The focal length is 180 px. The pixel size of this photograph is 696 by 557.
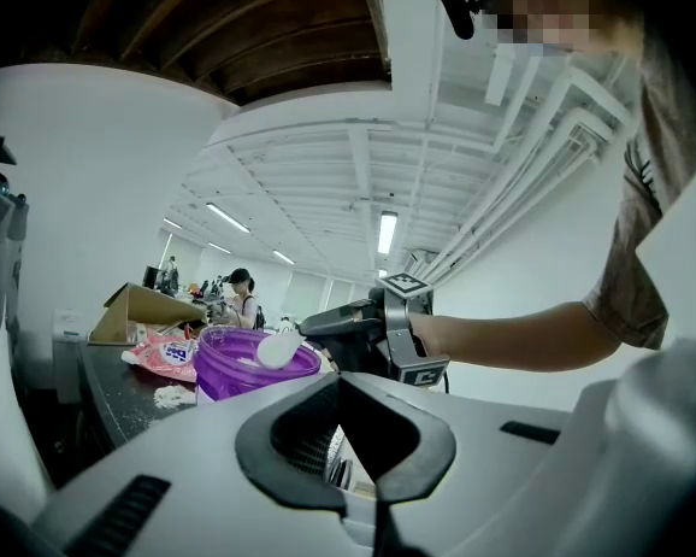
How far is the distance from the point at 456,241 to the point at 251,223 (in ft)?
13.07

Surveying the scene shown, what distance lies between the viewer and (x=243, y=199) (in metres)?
2.84

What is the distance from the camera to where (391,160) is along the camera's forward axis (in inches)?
64.89

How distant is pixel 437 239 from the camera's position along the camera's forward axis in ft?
9.45

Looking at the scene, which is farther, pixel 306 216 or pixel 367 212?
pixel 306 216

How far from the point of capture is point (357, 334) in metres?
0.22

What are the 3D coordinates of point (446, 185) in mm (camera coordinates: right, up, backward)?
(1068, 1007, -1736)

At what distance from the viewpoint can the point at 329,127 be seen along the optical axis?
3.783 feet

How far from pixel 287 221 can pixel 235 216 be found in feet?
4.41

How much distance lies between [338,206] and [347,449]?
9.203 feet

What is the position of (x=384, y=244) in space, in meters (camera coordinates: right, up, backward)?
(0.574, 0.535, -2.790)

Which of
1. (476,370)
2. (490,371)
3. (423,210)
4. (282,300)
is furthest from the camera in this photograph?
(282,300)

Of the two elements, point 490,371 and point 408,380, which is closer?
point 408,380

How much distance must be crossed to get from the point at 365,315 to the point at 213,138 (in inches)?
89.35

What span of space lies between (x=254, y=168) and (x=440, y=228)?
279.5 centimetres

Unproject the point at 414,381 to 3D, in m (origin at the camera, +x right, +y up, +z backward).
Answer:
(0.073, -0.110, -0.176)

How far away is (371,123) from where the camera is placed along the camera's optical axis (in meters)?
1.05

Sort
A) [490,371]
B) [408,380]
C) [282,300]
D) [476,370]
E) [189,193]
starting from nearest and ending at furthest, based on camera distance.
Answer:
[408,380] < [490,371] < [476,370] < [189,193] < [282,300]

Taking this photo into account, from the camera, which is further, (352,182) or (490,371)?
(352,182)

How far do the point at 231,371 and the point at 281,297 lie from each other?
465.7 centimetres

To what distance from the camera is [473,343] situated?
19.6cm

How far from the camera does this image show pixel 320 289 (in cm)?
450.9

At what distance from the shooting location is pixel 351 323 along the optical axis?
22.2cm
